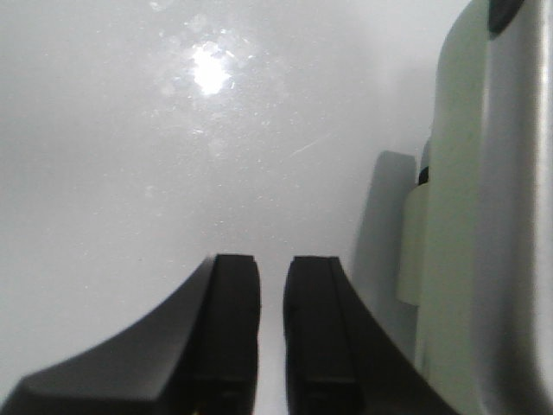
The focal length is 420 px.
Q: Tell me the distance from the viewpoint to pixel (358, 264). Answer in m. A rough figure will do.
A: Maybe 0.32 metres.
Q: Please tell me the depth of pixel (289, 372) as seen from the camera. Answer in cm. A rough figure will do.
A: About 8 centimetres.
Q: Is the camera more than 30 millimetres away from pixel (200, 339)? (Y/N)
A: Y
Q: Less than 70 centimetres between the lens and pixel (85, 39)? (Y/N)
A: Y
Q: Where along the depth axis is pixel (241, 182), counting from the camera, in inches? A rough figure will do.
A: Maybe 12 inches.
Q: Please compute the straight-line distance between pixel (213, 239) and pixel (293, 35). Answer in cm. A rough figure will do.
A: Looks like 18 centimetres.
